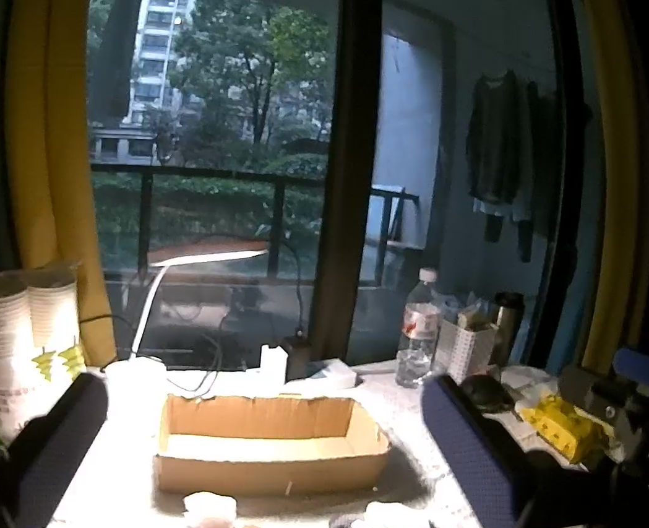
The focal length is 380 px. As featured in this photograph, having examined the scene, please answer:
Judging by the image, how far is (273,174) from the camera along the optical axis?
0.716 meters

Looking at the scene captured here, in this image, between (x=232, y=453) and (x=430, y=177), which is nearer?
(x=232, y=453)

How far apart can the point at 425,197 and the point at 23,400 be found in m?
0.853

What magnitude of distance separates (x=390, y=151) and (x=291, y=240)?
289 millimetres

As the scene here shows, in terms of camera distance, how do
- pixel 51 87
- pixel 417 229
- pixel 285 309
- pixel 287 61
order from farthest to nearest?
pixel 417 229 → pixel 285 309 → pixel 287 61 → pixel 51 87

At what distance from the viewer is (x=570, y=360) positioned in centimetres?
110.3

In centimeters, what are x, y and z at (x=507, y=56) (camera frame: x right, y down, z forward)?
(57.7, -61.3, 92.3)

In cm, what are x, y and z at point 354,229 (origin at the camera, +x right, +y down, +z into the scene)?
(6.1, -6.7, 74.9)

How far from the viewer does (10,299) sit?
0.935 ft

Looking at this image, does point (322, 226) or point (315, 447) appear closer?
point (315, 447)

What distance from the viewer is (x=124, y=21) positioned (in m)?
0.514

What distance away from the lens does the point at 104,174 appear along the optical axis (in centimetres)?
57.2

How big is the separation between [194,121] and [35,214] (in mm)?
332

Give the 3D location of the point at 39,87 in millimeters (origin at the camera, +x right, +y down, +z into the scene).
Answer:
(-367, -244, 359)

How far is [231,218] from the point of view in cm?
69.8

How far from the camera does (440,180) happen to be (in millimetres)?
875

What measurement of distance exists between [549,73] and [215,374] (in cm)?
137.6

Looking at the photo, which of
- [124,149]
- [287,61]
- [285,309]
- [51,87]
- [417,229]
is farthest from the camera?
[417,229]

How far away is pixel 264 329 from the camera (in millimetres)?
767

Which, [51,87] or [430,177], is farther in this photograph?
[430,177]

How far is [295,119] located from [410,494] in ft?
2.190

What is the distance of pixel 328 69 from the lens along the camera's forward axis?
28.11 inches

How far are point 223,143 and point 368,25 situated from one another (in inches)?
15.55
